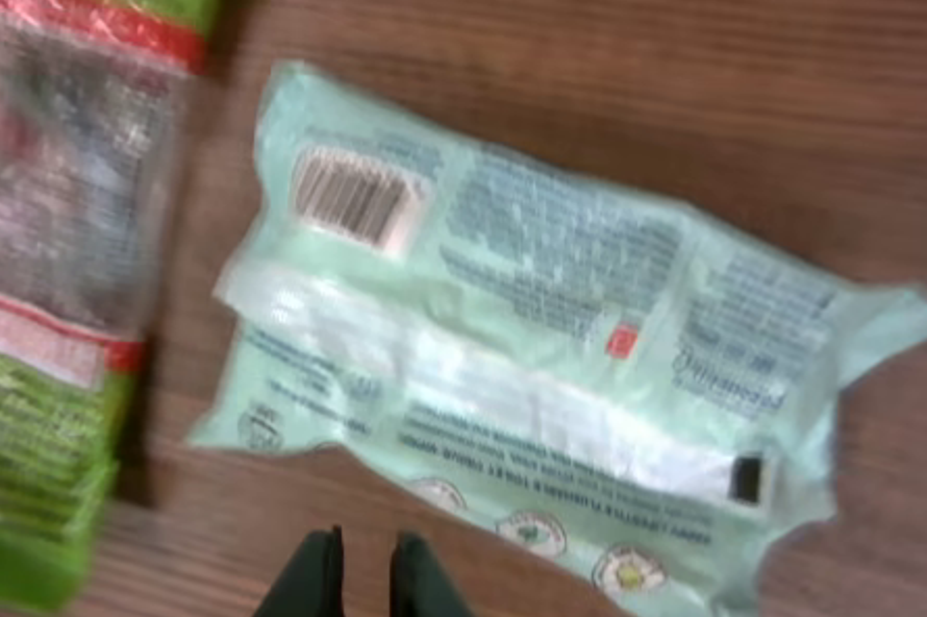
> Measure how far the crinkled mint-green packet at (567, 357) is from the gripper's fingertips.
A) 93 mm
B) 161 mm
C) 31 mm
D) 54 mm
D
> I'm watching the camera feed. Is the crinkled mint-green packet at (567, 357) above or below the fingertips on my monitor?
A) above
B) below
A
